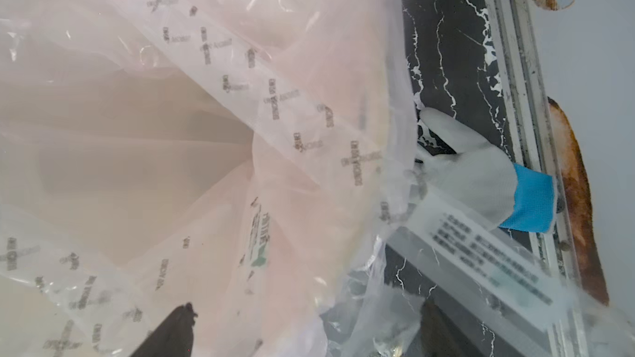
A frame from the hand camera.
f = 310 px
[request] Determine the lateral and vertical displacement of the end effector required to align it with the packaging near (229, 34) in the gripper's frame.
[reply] left 34 mm, then up 69 mm
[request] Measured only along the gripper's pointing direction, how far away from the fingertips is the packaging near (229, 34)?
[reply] 73 mm
